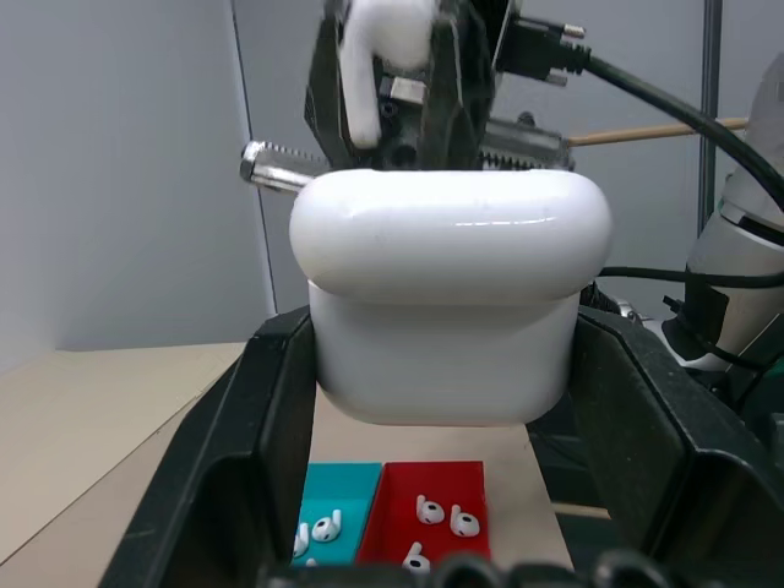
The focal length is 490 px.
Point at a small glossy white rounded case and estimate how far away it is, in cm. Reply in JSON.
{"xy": [447, 276], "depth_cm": 7.2}
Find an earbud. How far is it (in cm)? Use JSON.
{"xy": [429, 511], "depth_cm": 32.1}
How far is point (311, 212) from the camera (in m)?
0.072
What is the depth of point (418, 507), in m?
0.332
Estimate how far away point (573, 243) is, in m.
0.069
